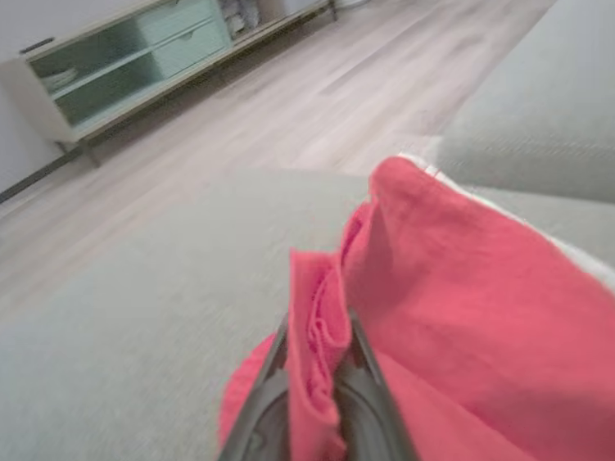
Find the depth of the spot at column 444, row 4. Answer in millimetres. roughly 2463 mm
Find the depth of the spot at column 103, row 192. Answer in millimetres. roughly 1682 mm
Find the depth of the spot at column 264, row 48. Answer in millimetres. roughly 2935 mm
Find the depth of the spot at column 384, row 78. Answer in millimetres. roughly 1745 mm
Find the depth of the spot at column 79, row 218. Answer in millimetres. roughly 1532 mm
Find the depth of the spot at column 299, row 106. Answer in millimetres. roughly 1790 mm
